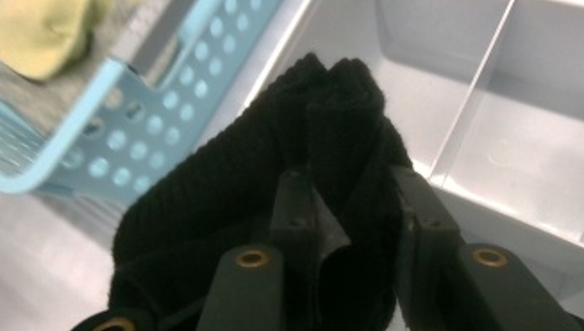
What's the distance from my viewpoint to the black cloth at x=229, y=197? about 9.0cm
Camera distance of point x=384, y=176? about 8.8cm
Which is the closer of the two, point x=447, y=144 or point x=533, y=287? point x=533, y=287
Depth reading at point x=70, y=215? about 24.4cm
Please report the distance between the lens and point x=488, y=102. about 18.2cm
Estimate the real-world distance between point x=488, y=102 and the black cloth at x=229, y=197. about 14.7cm
